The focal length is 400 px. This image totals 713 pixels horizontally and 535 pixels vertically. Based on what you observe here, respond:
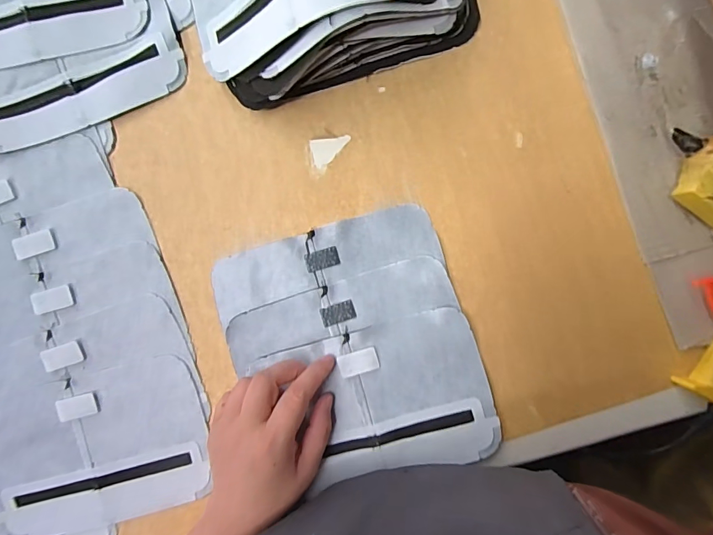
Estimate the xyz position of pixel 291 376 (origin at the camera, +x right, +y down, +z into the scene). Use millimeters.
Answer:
(-52, 87, 317)

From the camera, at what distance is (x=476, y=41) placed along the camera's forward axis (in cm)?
35.2

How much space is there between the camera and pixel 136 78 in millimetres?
356

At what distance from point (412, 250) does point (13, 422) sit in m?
0.373

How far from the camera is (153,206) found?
0.351 meters

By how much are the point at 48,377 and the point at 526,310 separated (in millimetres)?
409

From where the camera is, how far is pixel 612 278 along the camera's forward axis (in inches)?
13.27

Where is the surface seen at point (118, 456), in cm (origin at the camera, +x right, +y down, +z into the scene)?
(-20.4, 16.2, 33.5)

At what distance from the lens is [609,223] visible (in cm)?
34.0

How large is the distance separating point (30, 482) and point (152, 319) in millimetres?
177

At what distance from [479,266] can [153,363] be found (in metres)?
0.290

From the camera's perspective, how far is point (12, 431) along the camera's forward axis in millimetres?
337

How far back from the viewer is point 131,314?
342 millimetres

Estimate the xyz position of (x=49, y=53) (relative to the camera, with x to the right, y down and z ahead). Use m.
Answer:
(-0.274, -0.190, 0.366)

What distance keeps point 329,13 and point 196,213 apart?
188 millimetres

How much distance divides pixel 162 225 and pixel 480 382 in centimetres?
30.3

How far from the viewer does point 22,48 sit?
363 mm

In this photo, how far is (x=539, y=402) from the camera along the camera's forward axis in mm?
337
